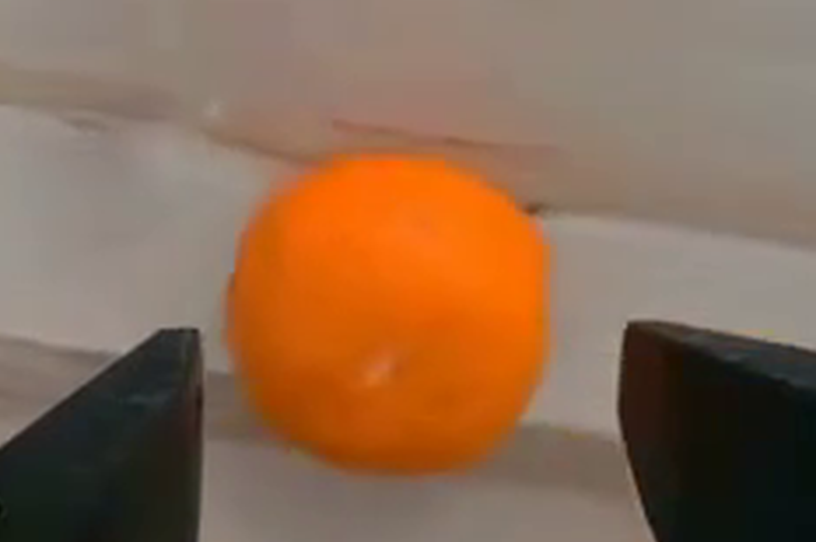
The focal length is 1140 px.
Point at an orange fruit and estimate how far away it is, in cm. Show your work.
Position in the image: (390, 305)
Opposite edges: (229, 314), (551, 314)
Apparent span = 551 - 229 = 322 px
Physical span ≈ 4.3 cm
Distance from the camera = focal length · physical span / apparent span = 1140 · 4.3 / 322 = 15.2 cm
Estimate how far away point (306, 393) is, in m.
0.151
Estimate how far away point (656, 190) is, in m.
0.162
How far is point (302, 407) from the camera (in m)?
0.152
